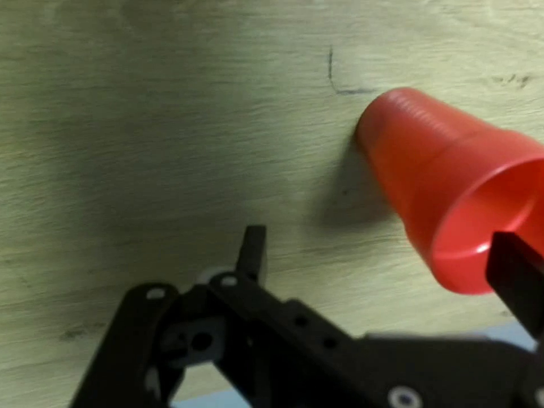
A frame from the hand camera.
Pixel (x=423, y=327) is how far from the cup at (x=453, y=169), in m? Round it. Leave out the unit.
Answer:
0.27
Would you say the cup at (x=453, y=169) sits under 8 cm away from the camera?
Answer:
nope
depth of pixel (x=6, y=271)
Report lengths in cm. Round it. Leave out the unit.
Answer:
26
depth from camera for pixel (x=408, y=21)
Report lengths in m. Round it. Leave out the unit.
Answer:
0.23
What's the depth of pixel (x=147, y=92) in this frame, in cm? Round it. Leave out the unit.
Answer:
22
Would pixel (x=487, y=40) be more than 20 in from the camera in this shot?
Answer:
nope
